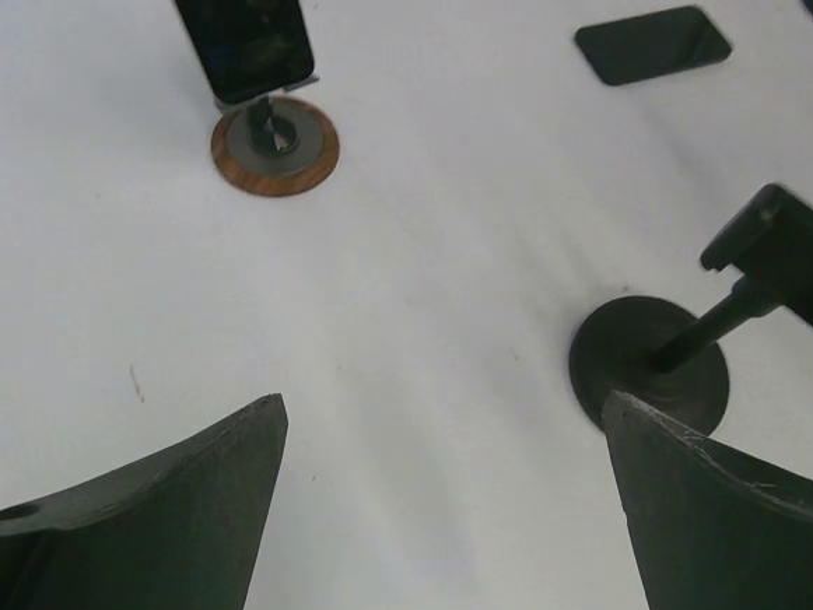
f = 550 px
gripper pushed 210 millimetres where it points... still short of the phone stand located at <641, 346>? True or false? false
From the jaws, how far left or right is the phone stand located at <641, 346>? 5.2 inches to the right, roughly.
